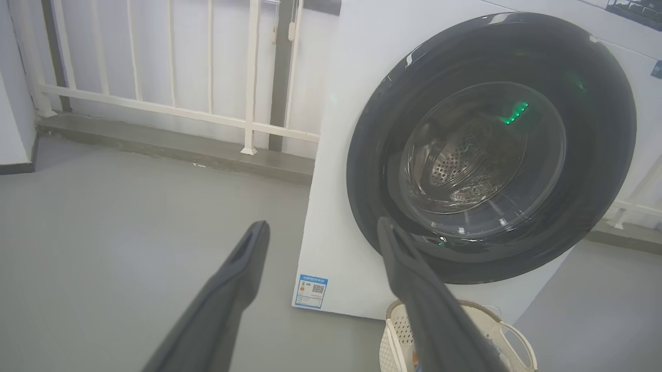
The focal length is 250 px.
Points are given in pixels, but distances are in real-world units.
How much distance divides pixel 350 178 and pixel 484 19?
30.0cm

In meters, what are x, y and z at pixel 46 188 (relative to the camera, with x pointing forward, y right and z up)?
(0.871, -0.998, -0.029)

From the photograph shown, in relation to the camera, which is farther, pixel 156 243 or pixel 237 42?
pixel 237 42

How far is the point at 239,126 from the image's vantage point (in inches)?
48.08

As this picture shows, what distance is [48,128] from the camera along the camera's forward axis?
1.154 m

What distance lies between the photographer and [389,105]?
39.2cm

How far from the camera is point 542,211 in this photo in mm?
483

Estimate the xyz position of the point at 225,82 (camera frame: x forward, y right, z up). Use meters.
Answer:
(1.175, -0.473, 0.449)

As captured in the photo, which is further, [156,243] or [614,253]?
[614,253]

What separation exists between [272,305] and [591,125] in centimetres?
73.6

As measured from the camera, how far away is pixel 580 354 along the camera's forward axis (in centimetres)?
67.9

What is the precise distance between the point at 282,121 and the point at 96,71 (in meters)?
0.887

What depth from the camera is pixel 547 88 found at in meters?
0.386

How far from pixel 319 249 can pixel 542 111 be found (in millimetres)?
476

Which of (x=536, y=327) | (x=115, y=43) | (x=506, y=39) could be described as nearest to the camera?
(x=506, y=39)

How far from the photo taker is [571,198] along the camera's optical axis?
17.83 inches

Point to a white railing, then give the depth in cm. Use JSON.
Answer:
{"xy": [171, 108], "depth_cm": 119.8}

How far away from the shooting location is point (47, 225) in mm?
730
